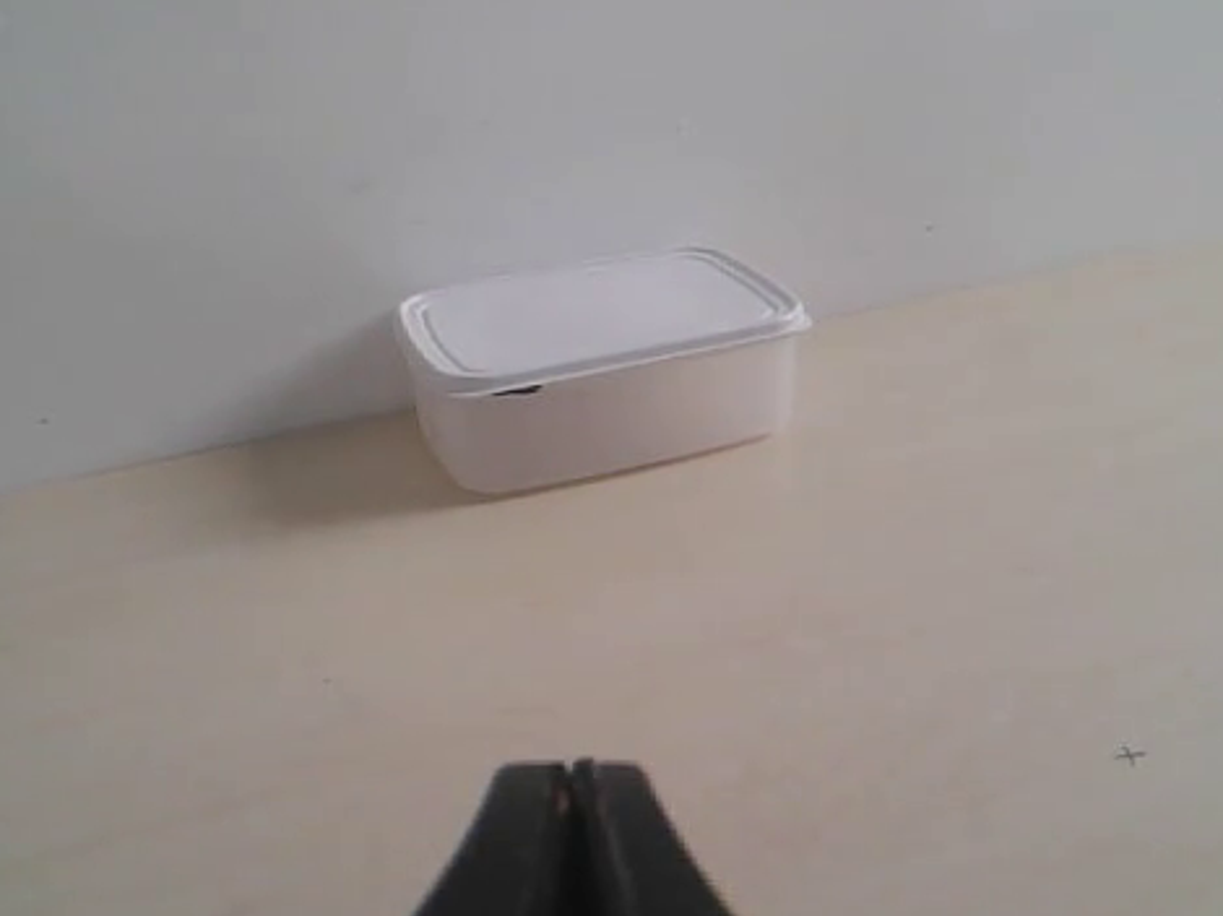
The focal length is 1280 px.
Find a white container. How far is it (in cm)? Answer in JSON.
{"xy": [599, 365], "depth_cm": 56.1}
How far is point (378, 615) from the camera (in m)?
0.515
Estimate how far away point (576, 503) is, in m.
0.581
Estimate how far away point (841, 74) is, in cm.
67.9
